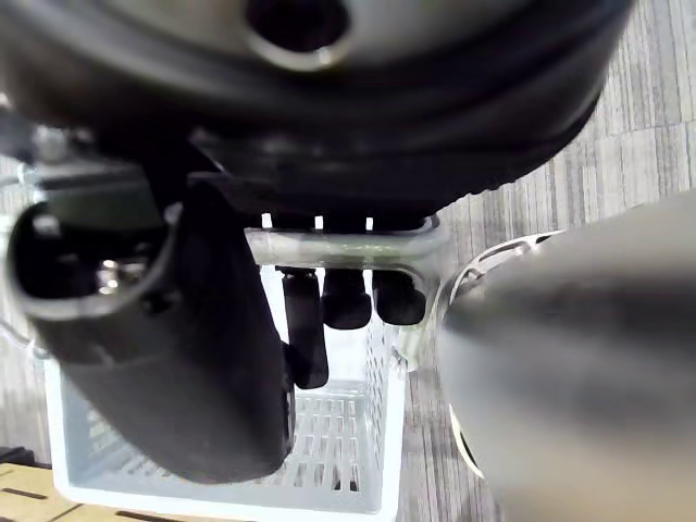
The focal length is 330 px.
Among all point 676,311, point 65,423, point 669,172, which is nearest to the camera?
point 676,311

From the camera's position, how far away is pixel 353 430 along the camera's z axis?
1.212 feet

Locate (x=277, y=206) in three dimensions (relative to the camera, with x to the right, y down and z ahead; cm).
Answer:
(-1.7, -1.4, 7.4)

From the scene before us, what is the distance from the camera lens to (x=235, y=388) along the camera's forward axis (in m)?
0.07

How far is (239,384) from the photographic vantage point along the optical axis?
0.232 feet

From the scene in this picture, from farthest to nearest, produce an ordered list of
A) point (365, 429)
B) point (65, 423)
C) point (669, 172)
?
point (669, 172) > point (365, 429) > point (65, 423)

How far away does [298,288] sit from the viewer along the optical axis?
12.1 cm

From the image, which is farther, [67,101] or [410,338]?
[410,338]

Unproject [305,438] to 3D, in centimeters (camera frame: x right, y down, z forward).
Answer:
(-5.4, 19.1, 36.2)

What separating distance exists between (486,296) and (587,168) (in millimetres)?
648

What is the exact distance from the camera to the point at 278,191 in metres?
0.06

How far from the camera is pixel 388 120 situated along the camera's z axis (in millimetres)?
49

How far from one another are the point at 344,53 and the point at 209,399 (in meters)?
0.07

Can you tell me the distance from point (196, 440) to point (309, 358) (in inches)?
2.21

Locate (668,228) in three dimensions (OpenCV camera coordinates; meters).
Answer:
(0.049, -0.006, 0.051)

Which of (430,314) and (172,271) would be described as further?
(430,314)

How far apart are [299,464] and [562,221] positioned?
57.0cm

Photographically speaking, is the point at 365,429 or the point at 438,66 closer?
the point at 438,66

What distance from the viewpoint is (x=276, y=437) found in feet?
0.30

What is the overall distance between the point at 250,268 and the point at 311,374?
70mm

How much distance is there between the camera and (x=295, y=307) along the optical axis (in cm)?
12.3

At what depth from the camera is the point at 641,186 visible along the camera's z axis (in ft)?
1.77

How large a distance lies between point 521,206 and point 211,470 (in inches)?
25.50
